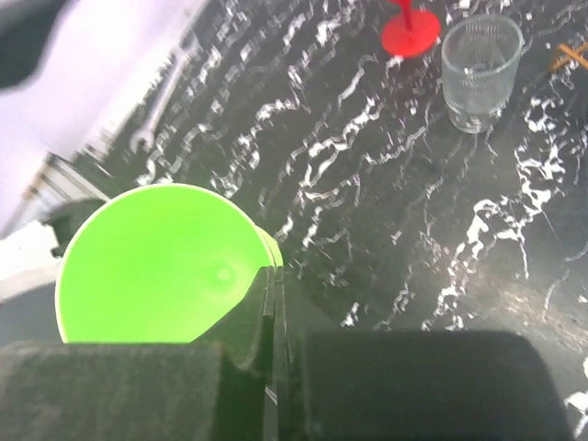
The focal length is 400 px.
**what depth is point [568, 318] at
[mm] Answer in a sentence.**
The distance from the camera to point [568, 318] is 379 millimetres.

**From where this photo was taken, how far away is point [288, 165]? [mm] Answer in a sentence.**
Seen from the camera, point [288, 165] lies at a depth of 539 millimetres.

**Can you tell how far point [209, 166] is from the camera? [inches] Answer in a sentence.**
Point [209, 166] appears at a camera distance of 23.1 inches.

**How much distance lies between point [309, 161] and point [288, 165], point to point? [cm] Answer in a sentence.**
A string stretched from point [309, 161] to point [288, 165] would measure 3.0 centimetres.

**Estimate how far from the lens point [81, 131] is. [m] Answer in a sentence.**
From where the picture was taken, point [81, 131] is about 0.739 metres away.

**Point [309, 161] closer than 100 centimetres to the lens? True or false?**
True.

